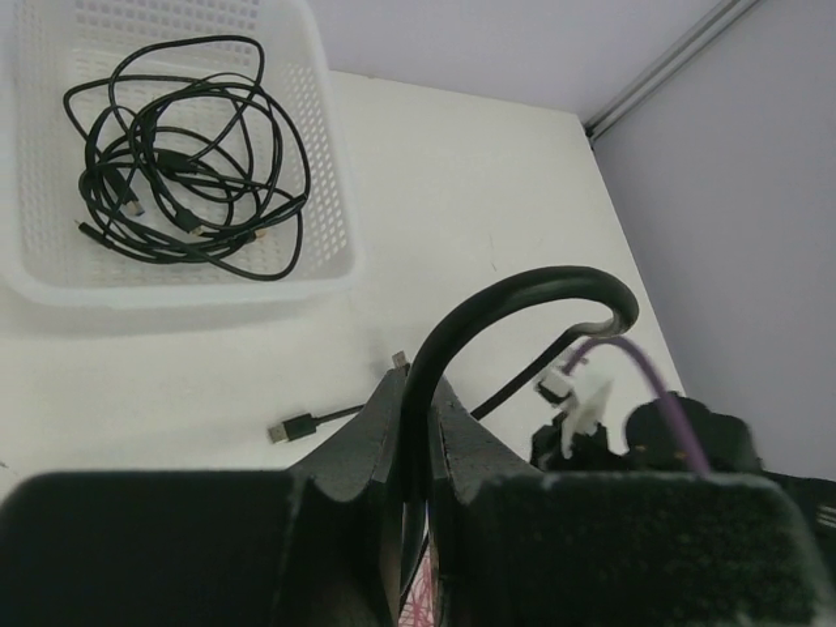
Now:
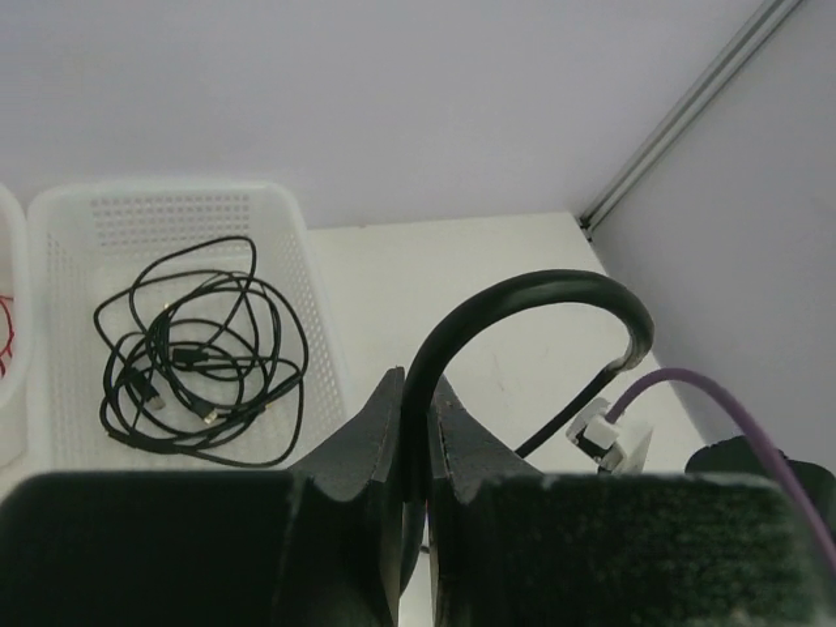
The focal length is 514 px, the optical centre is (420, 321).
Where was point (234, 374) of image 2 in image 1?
[223, 195]
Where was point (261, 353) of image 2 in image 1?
[255, 179]
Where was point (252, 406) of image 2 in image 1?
[243, 230]
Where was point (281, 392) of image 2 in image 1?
[276, 219]
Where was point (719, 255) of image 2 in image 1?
[720, 176]
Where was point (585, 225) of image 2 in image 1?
[589, 133]
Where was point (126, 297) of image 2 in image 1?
[103, 88]
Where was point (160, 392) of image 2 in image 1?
[139, 197]
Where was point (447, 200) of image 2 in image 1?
[463, 67]
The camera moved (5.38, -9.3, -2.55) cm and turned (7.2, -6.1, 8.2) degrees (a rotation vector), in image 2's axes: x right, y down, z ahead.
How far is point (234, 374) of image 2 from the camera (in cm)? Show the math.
Match in image 1: (223, 195)
Lens distortion: small
Without the rotation = (223, 195) rotated by (-7.2, 6.1, -8.2) degrees = (276, 289)
Parallax in y = 289 - 374 = -85 px
Pixels from centre = 289 - 321 = -32 px
Depth = (focal length * move down - pixels from centre * move ahead) / parallax = (514 * (-9.3) - (-32) * (-2.55)) / (-85) = (-4780.2 - 81.6) / (-85) = -4861.8 / (-85) = 57.2 cm
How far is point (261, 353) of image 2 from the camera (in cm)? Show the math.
Match in image 1: (255, 179)
Lens distortion: small
Without the rotation = (255, 179) rotated by (-7.2, 6.1, -8.2) degrees = (304, 269)
Parallax in y = 269 - 353 = -84 px
Pixels from centre = 269 - 321 = -52 px
Depth = (focal length * move down - pixels from centre * move ahead) / parallax = (514 * (-9.3) - (-52) * (-2.55)) / (-84) = (-4780.2 - 132.6) / (-84) = -4912.8 / (-84) = 58.5 cm
